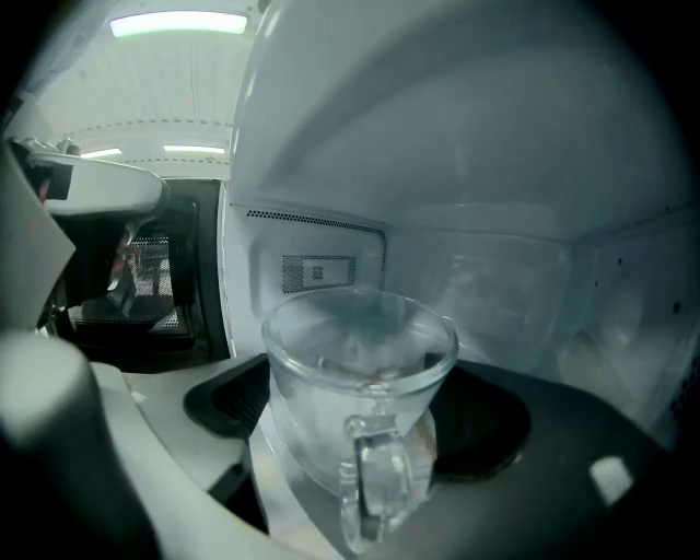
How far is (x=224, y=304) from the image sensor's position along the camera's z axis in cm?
16.4

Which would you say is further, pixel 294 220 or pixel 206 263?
pixel 294 220

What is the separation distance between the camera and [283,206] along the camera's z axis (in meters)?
0.173

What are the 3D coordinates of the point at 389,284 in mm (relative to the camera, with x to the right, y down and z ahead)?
(84, 16, 318)

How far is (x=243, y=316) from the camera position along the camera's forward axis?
0.175m

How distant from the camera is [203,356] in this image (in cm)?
16.0

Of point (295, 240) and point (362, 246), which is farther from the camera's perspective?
point (362, 246)

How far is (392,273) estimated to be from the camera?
310mm

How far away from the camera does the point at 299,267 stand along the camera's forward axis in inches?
9.19

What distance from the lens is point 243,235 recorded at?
0.515 ft

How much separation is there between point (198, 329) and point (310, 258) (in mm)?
176

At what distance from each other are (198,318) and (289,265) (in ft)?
0.438

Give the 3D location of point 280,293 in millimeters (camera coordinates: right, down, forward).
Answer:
(-93, 23, 223)

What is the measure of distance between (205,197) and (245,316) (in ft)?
0.462

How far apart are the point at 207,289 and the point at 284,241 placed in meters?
0.109

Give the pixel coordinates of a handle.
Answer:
(352,493)

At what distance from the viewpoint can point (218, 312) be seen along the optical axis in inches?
6.44

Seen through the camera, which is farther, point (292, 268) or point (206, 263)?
point (292, 268)
